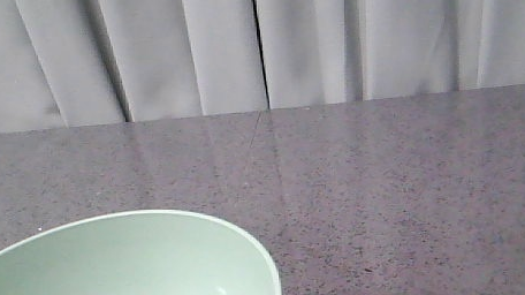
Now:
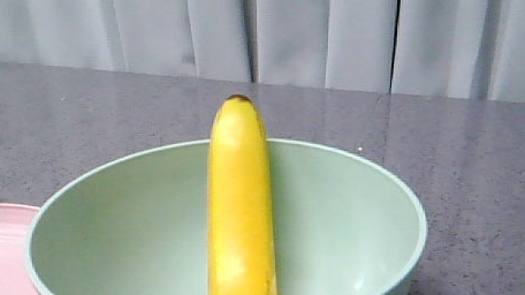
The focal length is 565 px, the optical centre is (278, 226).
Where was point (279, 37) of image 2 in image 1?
[143, 72]
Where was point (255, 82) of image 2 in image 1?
[129, 121]
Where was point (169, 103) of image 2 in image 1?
[39, 165]
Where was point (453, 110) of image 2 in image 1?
[332, 118]
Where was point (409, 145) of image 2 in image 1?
[294, 169]
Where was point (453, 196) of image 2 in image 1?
[343, 221]
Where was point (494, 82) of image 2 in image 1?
[367, 81]
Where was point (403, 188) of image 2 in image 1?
[272, 271]
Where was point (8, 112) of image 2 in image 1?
out of view
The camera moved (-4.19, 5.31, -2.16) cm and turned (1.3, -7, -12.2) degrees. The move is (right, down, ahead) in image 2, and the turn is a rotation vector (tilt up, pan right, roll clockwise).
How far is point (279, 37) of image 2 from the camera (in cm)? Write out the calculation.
Match in image 1: (143, 72)
Lens distortion: small
With the camera's turn undone = (143, 72) rotated by (-1.3, 7, 12.2) degrees = (247, 71)
Shift in y = 71 - 37 = 34 px
Pixels from centre = 71 - 226 = -155 px
Depth = (focal length · move down - pixels from centre · move ahead) / shift = (565 · 5.31 - (-155) · (-2.16)) / 34 = (3000.15 - 334.8) / 34 = 2665.35 / 34 = 78.4 cm
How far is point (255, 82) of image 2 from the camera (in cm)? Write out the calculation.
Match in image 1: (129, 121)
Lens distortion: small
With the camera's turn undone = (129, 121) rotated by (-1.3, 7, 12.2) degrees = (224, 115)
Shift in y = 115 - 82 = 33 px
Pixels from centre = 115 - 226 = -111 px
Depth = (focal length · move down - pixels from centre · move ahead) / shift = (565 · 5.31 - (-111) · (-2.16)) / 33 = (3000.15 - 239.76) / 33 = 2760.39 / 33 = 83.6 cm
